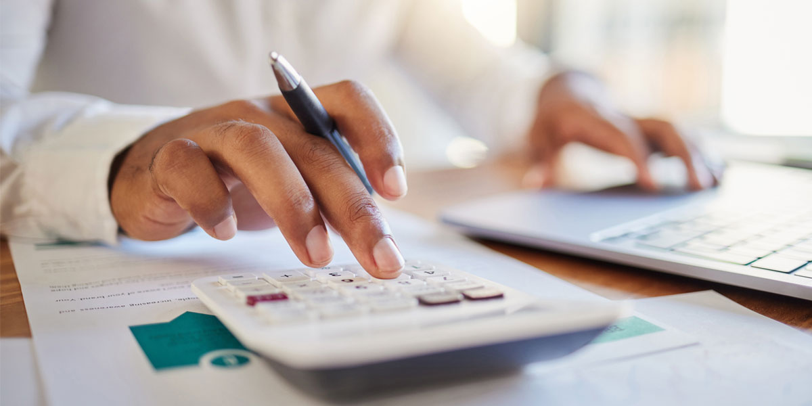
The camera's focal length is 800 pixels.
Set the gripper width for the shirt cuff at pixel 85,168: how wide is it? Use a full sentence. The physical width of the shirt cuff at pixel 85,168 comes out to 3.7 inches.
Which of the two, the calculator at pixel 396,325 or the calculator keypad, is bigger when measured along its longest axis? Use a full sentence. Of the calculator at pixel 396,325 and the calculator keypad, the object with the longer maximum extent is the calculator.
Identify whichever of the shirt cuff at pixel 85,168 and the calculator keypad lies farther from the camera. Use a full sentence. Given the shirt cuff at pixel 85,168 and the calculator keypad, the farther one from the lens is the shirt cuff.
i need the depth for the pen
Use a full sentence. Looking through the camera, the pen is about 16.3 inches away.
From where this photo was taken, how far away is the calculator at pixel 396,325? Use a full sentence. From the viewpoint of this photo, the calculator at pixel 396,325 is 11.4 inches away.
